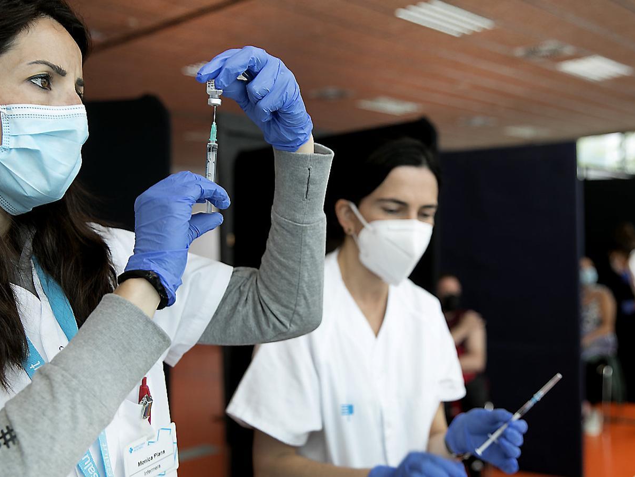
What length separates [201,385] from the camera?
5870 mm

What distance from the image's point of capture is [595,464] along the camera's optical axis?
11.8 ft

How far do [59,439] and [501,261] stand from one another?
312cm

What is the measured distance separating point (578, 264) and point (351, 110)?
2.79 m

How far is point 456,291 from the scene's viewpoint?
11.2 feet

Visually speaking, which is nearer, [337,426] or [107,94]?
[337,426]

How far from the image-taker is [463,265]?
3619mm

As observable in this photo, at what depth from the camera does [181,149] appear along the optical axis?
7524 mm

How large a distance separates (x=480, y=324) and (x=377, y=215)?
1.77m

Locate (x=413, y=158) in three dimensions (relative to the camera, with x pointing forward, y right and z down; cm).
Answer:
(160, 24, -20)

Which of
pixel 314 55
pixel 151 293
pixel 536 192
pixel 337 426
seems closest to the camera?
pixel 151 293

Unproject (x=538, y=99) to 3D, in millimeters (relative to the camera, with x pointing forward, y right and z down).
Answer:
(5539, 1901, -1194)

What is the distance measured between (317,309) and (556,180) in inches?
99.7

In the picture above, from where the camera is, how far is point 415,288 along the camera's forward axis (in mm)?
1754

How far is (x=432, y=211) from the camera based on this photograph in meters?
1.62

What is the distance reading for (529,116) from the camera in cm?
641

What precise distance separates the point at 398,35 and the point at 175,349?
155 centimetres

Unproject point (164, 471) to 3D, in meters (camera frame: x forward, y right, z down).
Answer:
(0.98, -0.23, 0.35)

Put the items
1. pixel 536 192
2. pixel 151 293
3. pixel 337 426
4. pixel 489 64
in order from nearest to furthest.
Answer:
pixel 151 293
pixel 337 426
pixel 536 192
pixel 489 64

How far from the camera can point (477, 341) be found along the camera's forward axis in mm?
3126

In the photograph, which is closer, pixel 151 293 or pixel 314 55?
pixel 151 293

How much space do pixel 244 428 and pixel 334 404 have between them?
78 centimetres
